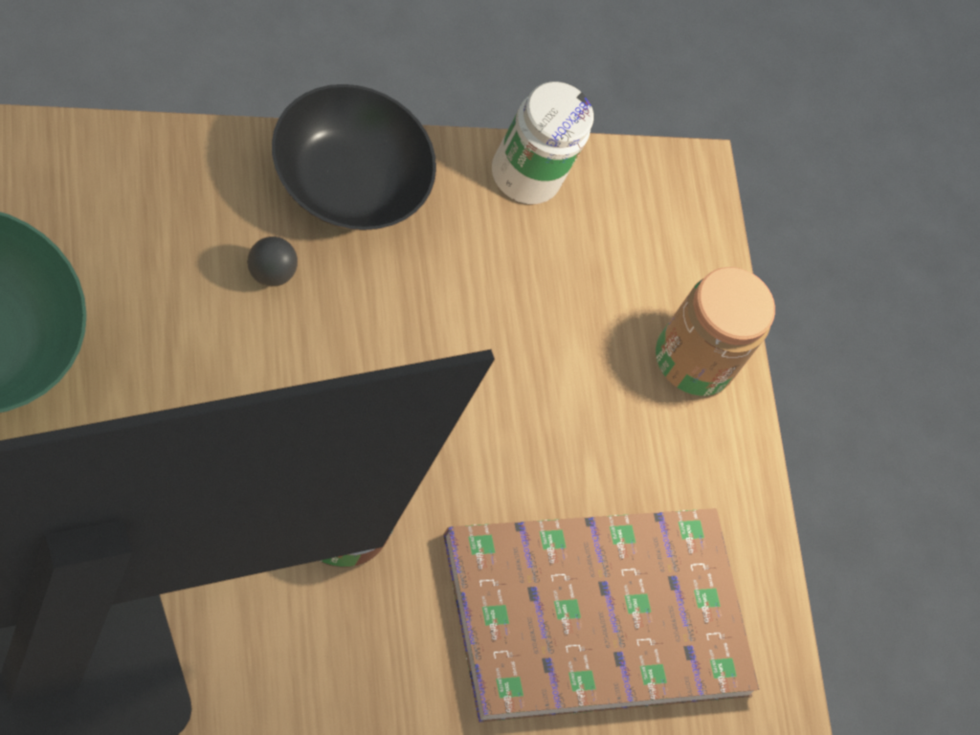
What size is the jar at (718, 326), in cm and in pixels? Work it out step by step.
Physical size: about 12.3 cm
Edge pixels: (675, 384), (756, 276)
Size in the image = sqrt((756 - 675)^2 + (384 - 276)^2) = 135 px
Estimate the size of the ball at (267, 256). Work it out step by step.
Physical size: about 4.2 cm
Edge pixels: (254, 243), (289, 278)
Size in the image = sqrt((289 - 254)^2 + (278 - 243)^2) = 49 px
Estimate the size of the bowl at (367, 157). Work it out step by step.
Physical size: about 14.2 cm
Edge pixels: (273, 157), (434, 157)
Size in the image = 434 - 273 = 161 px
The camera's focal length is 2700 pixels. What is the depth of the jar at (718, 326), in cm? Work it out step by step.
Depth = focal length * physical size / size in the image = 2700 * 12.3 / 135 = 246.0 cm
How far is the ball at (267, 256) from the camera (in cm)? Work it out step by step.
Depth = focal length * physical size / size in the image = 2700 * 4.2 / 49 = 231.4 cm
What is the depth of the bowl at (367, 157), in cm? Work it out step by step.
Depth = focal length * physical size / size in the image = 2700 * 14.2 / 161 = 238.1 cm
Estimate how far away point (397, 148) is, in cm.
237.3
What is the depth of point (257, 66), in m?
3.289
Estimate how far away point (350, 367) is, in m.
2.280
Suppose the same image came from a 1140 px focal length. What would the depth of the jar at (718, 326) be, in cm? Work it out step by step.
Depth = focal length * physical size / size in the image = 1140 * 12.3 / 135 = 103.9 cm
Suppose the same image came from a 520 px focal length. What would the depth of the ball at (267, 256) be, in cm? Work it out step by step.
Depth = focal length * physical size / size in the image = 520 * 4.2 / 49 = 44.6 cm
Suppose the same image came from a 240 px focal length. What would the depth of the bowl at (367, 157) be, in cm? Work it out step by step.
Depth = focal length * physical size / size in the image = 240 * 14.2 / 161 = 21.2 cm
